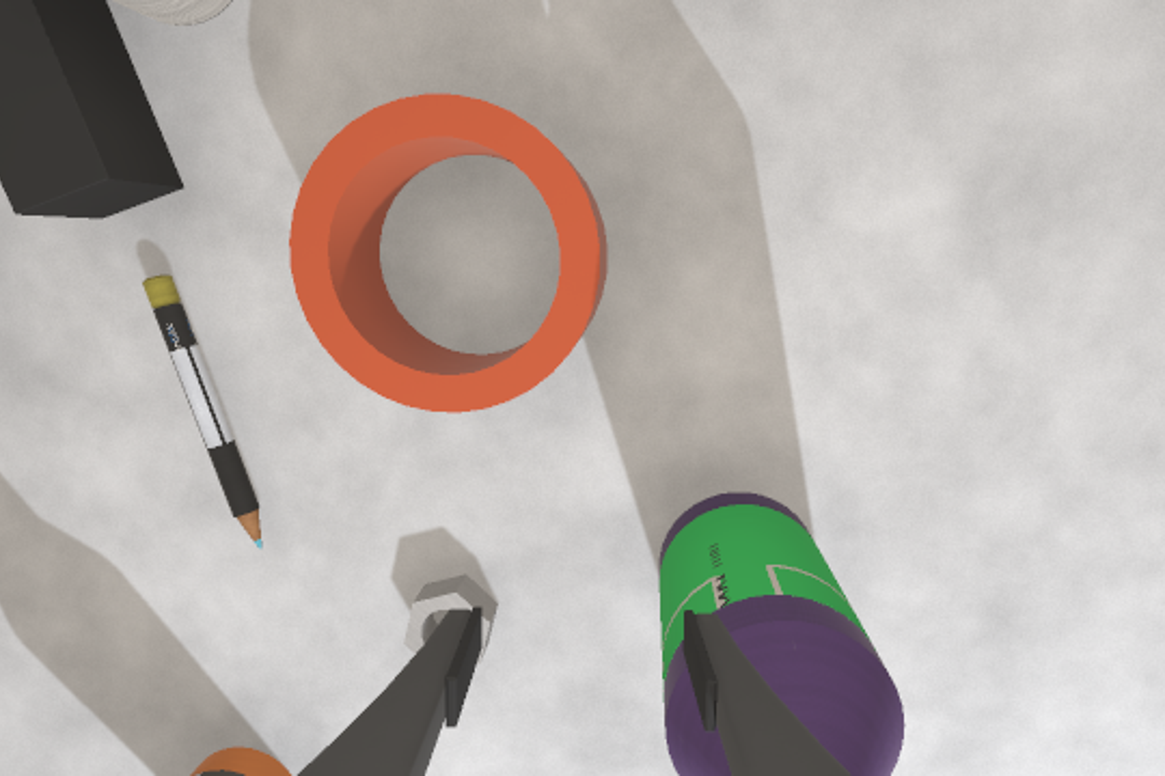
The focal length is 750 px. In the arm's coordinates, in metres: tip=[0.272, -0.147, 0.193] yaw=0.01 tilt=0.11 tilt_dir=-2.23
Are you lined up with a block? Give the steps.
Block: at (55, 104)
Going straight down, the gripper lands at: (611, 457)
Error right in the picture ≈ -0.185 m
Error up in the picture ≈ 0.124 m
Picture right, in the arm's axes = (cos(yaw), sin(yaw)) = (cos(0.01), sin(0.01)) = (1.000, 0.010)
Picture up, in the arm's axes = (-sin(yaw), cos(yaw)) = (-0.010, 1.000)
Move = error right × picture right + error up × picture up = -0.185 × (1.000, 0.010) + 0.124 × (-0.010, 1.000) = (-0.186, 0.122) m
Goal = tip + move = (0.272, -0.147) + (-0.186, 0.122) = (0.086, -0.025) m
Length of the move = √((-0.186)² + 0.122²) = 0.222 m
Lined up (within 0.02 m)? 0.222 ≥ 0.02, so no
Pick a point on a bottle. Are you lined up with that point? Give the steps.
Bottle: at (777, 630)
Going straight down, the gripper lands at: (611, 457)
Error right in the picture ≈ 0.049 m
Error up in the picture ≈ -0.013 m
Picture right, in the arm's axes = (cos(yaw), sin(yaw)) = (cos(0.01), sin(0.01)) = (1.000, 0.010)
Picture up, in the arm's axes = (-sin(yaw), cos(yaw)) = (-0.010, 1.000)
Move = error right × picture right + error up × picture up = 0.049 × (1.000, 0.010) + (-0.013) × (-0.010, 1.000) = (0.049, -0.013) m
Goal = tip + move = (0.272, -0.147) + (0.049, -0.013) = (0.321, -0.160) m
Length of the move = √(0.049² + (-0.013)²) = 0.051 m
Lined up (within 0.02 m)? 0.051 ≥ 0.02, so no
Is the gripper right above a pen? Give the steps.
Pen: at (203, 402)
Going straight down, the gripper lands at: (611, 457)
Error right in the picture ≈ -0.162 m
Error up in the picture ≈ 0.018 m
Picture right, in the arm's axes = (cos(yaw), sin(yaw)) = (cos(0.01), sin(0.01)) = (1.000, 0.010)
Picture up, in the arm's axes = (-sin(yaw), cos(yaw)) = (-0.010, 1.000)
Move = error right × picture right + error up × picture up = -0.162 × (1.000, 0.010) + 0.018 × (-0.010, 1.000) = (-0.162, 0.016) m
Goal = tip + move = (0.272, -0.147) + (-0.162, 0.016) = (0.110, -0.131) m
Length of the move = √((-0.162)² + 0.016²) = 0.163 m
Lined up (within 0.02 m)? 0.163 ≥ 0.02, so no
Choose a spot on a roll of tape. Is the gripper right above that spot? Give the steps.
Roll of tape: at (352, 238)
Going straight down, the gripper lands at: (611, 457)
Error right in the picture ≈ -0.092 m
Error up in the picture ≈ 0.084 m
Picture right, in the arm's axes = (cos(yaw), sin(yaw)) = (cos(0.01), sin(0.01)) = (1.000, 0.010)
Picture up, in the arm's axes = (-sin(yaw), cos(yaw)) = (-0.010, 1.000)
Move = error right × picture right + error up × picture up = -0.092 × (1.000, 0.010) + 0.084 × (-0.010, 1.000) = (-0.093, 0.083) m
Goal = tip + move = (0.272, -0.147) + (-0.093, 0.083) = (0.179, -0.064) m
Length of the move = √((-0.093)² + 0.083²) = 0.125 m
Lined up (within 0.02 m)? 0.125 ≥ 0.02, so no
